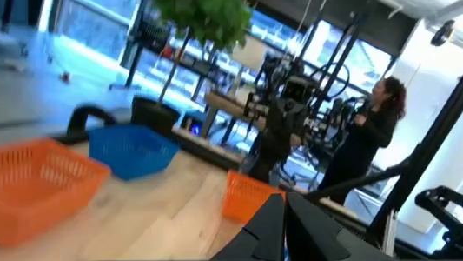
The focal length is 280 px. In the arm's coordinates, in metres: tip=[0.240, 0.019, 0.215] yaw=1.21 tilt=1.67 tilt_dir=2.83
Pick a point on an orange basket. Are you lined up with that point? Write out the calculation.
Orange basket: pixel (39, 181)
Where the gripper would land if lowered vertically: below the image
Error right in the image ≈ -0.247 m
Error up in the image ≈ 0.263 m
Image right, in the arm's axes = (cos(yaw), sin(yaw)) = (cos(1.21), sin(1.21)) = (0.353, 0.936)
Image up, in the arm's axes = (-sin(yaw), cos(yaw)) = (-0.936, 0.353)
Move = error right × image right + error up × image up = -0.247 × (0.353, 0.936) + 0.263 × (-0.936, 0.353) = (-0.333, -0.138) m
New position = tip + move = (0.240, 0.019) + (-0.333, -0.138) = (-0.093, -0.119) m
Distance to move = √((-0.333)² + (-0.138)²) = 0.360 m
Lined up (within 0.02 m)? 0.360 ≥ 0.02, so no
